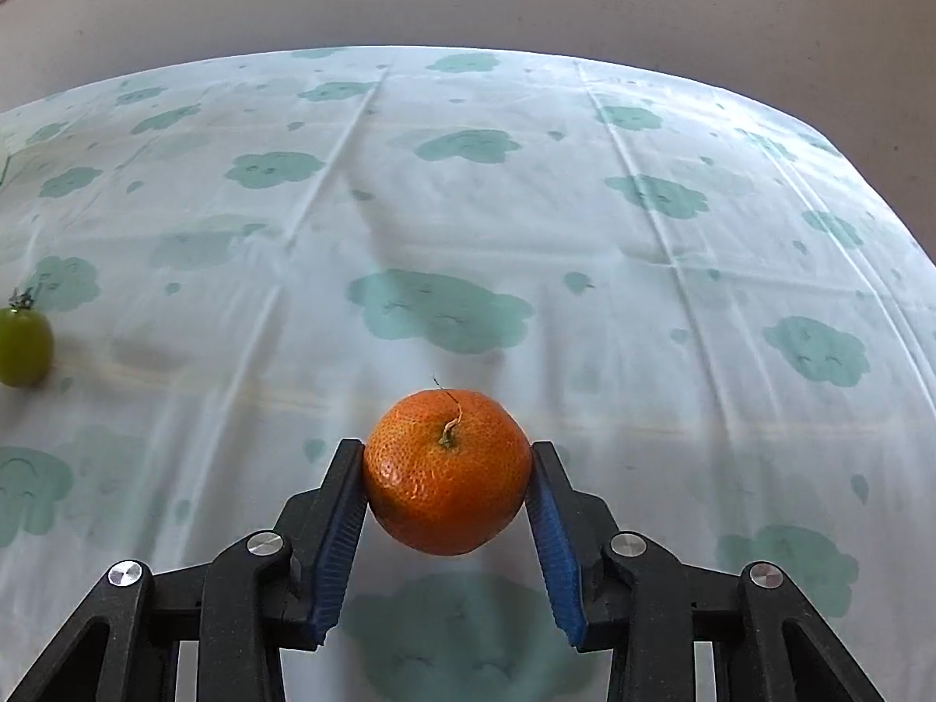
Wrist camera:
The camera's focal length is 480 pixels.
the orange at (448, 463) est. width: 3.8 cm
